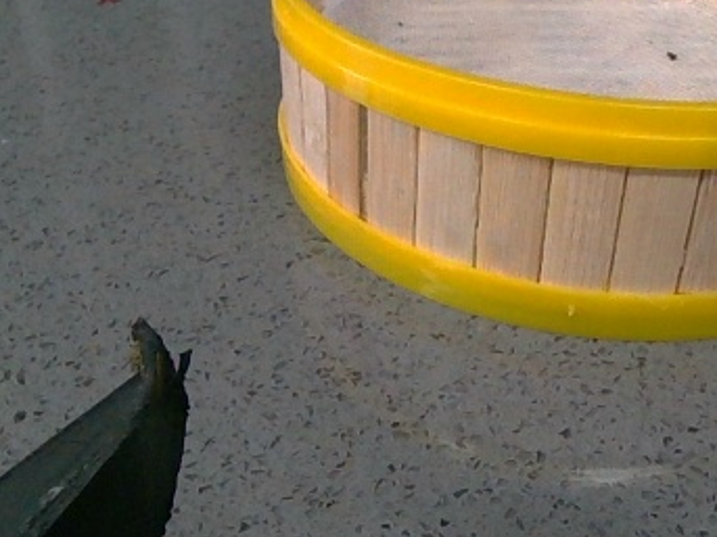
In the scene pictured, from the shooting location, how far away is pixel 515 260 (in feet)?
0.704

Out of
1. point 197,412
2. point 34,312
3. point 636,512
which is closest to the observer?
point 636,512

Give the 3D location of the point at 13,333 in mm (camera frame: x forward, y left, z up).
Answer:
(227, 88, -16)

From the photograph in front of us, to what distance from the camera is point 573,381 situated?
208 millimetres

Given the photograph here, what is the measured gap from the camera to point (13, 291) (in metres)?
0.242

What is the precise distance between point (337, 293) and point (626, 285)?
80 mm

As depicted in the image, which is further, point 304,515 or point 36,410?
point 36,410

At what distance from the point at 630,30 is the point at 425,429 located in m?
0.210

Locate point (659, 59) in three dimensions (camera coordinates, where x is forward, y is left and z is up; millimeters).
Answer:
(303, -114, 79)

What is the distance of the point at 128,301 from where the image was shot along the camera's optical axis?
23.6cm

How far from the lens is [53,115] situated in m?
0.329

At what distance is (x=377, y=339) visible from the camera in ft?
0.730

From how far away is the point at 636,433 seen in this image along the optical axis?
193 millimetres

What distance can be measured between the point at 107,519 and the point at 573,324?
156mm

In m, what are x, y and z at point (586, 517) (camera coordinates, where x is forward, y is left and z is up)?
(0.175, -0.048, -0.052)

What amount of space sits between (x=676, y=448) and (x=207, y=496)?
105 mm

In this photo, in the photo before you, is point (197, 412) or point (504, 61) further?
point (504, 61)

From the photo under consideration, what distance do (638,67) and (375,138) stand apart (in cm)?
13.3

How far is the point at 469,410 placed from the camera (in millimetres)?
201

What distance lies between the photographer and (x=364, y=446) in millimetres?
193

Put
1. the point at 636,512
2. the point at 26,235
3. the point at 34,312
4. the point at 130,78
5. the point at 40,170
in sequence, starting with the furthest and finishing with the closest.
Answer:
1. the point at 130,78
2. the point at 40,170
3. the point at 26,235
4. the point at 34,312
5. the point at 636,512

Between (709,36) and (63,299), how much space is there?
0.851 ft
